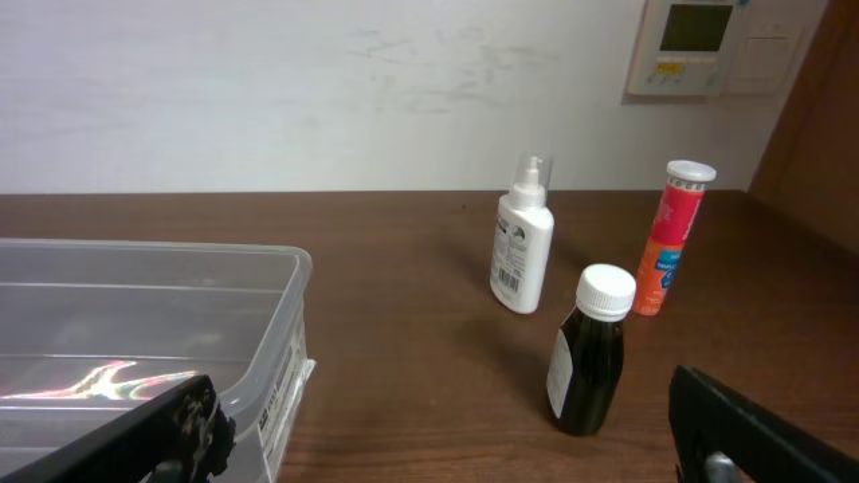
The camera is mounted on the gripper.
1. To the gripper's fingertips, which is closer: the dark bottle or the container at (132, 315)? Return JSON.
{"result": "dark bottle"}
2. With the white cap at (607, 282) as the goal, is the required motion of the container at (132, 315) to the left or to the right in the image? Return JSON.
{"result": "right"}
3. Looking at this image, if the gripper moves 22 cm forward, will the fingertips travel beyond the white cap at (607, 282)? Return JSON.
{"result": true}
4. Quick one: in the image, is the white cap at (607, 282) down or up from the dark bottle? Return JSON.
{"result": "up"}
